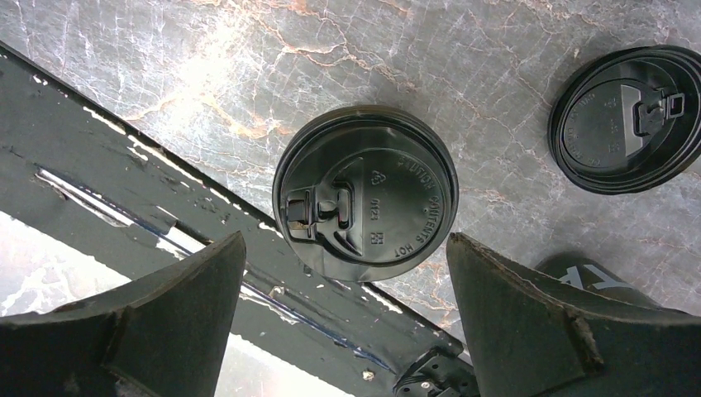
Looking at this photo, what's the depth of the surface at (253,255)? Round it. 0.29 metres
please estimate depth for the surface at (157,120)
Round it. 0.25 metres
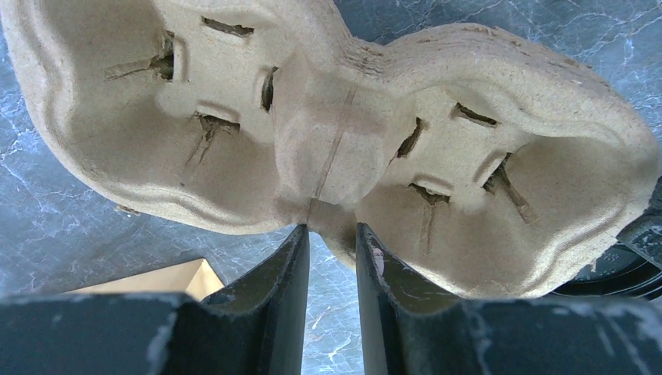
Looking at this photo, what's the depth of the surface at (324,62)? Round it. 0.10 metres
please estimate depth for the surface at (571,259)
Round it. 0.13 metres
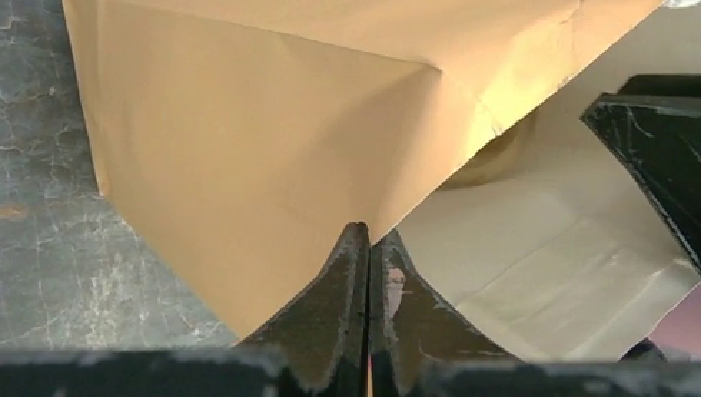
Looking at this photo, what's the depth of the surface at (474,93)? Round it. 0.13 metres
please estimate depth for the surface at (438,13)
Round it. 0.16 metres
